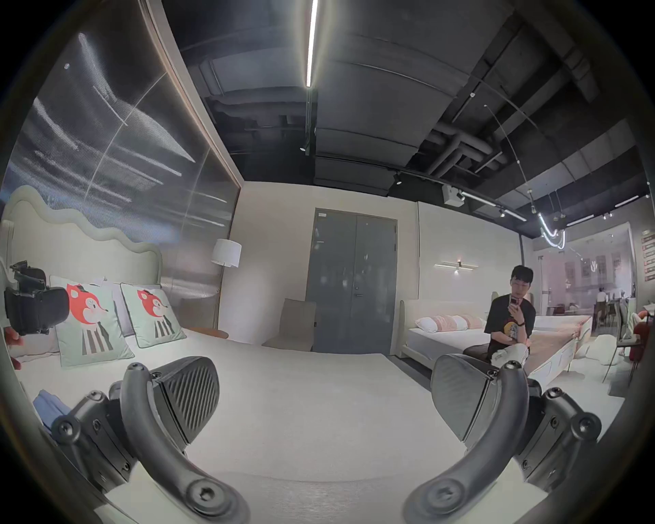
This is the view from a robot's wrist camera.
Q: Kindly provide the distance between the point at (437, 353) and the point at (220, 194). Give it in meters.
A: around 3.511m
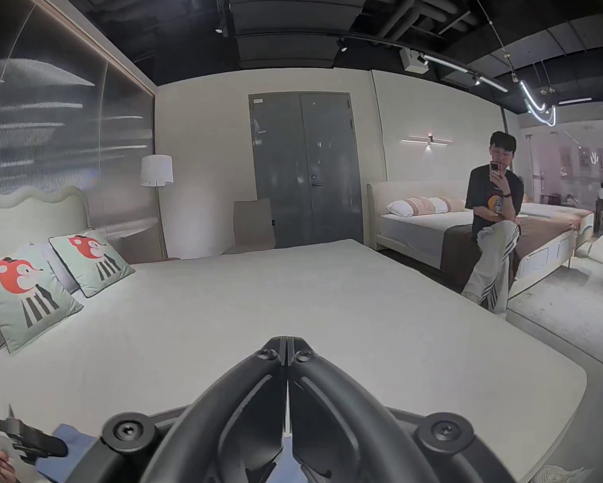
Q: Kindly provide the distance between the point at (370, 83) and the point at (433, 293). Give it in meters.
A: around 3.425m
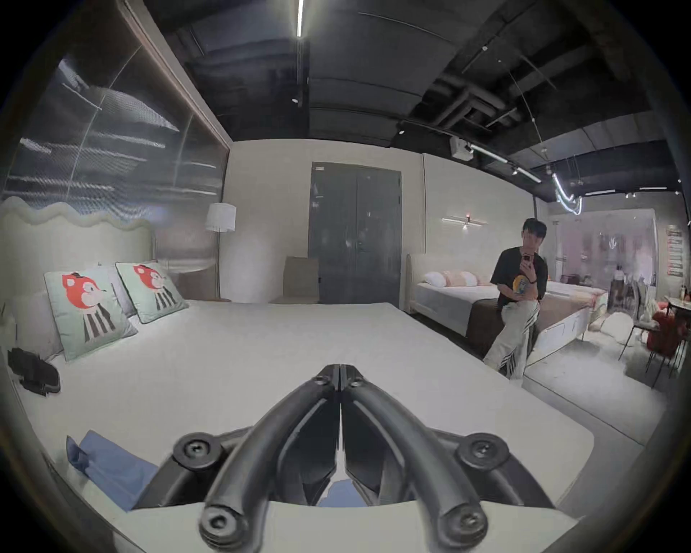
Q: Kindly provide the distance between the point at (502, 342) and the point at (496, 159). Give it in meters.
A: around 3.877m
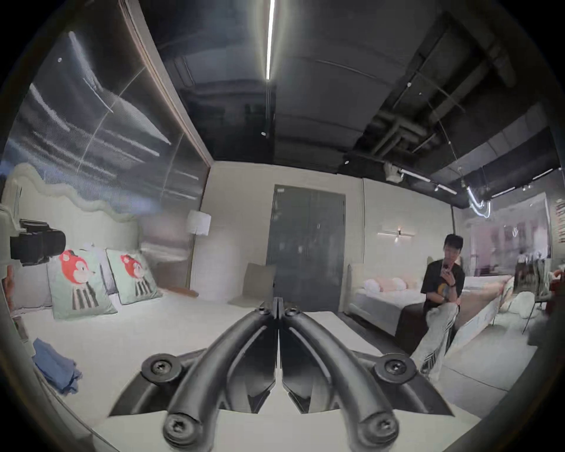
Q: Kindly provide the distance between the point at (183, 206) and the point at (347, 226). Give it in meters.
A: around 2.955m
